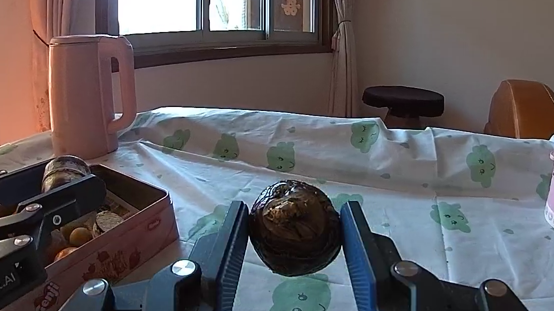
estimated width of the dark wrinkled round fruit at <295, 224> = 35 millimetres.
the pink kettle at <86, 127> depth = 441 millimetres.
